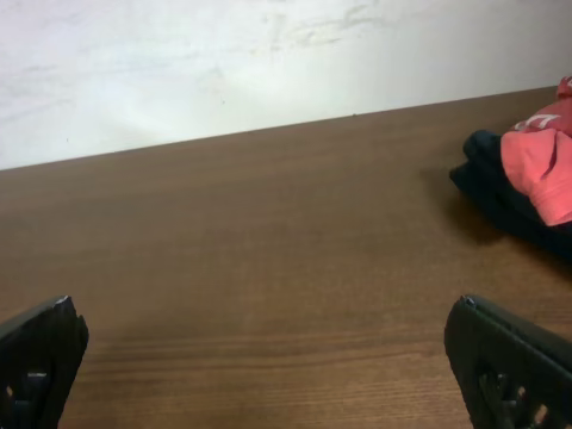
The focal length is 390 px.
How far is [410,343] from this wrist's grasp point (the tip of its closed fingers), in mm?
210

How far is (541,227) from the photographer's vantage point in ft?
1.034

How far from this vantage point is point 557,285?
0.985ft

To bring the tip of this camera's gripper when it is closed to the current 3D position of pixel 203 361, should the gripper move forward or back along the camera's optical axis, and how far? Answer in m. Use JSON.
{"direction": "forward", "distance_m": 0.187}

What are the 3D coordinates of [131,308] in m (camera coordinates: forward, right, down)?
(0.335, -0.137, 0.083)

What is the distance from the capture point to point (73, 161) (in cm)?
61.3

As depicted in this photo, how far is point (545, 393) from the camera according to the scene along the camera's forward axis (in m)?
0.068

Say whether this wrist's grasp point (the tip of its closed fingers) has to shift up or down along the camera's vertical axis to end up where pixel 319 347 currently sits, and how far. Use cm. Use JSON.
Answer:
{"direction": "down", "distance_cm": 6.1}

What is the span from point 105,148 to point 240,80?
0.820 ft

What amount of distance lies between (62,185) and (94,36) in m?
0.216

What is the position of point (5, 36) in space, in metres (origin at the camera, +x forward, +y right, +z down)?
(0.509, -0.390, -0.248)

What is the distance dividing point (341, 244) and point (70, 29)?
1.537ft

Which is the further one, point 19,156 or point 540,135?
point 19,156

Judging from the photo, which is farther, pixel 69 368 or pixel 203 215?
pixel 203 215

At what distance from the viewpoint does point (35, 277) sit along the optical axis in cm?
38.5

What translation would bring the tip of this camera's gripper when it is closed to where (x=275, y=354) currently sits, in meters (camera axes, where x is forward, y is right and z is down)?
(0.185, -0.002, 0.067)

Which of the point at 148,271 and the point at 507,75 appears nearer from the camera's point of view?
the point at 148,271

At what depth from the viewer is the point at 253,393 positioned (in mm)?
257

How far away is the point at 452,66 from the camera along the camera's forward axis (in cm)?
56.4

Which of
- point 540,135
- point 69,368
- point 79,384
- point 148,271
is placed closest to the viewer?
point 69,368

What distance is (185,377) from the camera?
0.894ft

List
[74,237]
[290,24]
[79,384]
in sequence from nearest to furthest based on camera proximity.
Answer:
[79,384] → [74,237] → [290,24]

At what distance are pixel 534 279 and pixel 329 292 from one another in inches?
6.17

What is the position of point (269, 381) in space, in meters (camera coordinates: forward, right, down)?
(0.263, -0.011, 0.114)

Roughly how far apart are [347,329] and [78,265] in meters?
0.285

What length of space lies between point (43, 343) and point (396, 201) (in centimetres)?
37.6

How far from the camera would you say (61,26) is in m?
0.507
